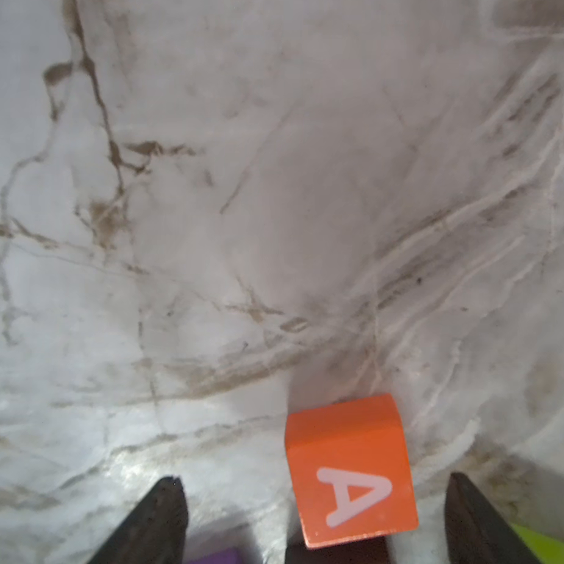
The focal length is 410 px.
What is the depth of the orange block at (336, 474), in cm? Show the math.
Actual size ≈ 3.0 cm
Edge pixels: (292, 483), (408, 460)
Apparent size = √((408 - 292)² + (483 - 460)²) = 118 px
Depth = focal length · actual size / apparent size = 410 · 3.0 / 118 = 10.4 cm
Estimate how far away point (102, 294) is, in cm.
11.3
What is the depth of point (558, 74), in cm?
10.5
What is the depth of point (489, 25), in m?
0.104
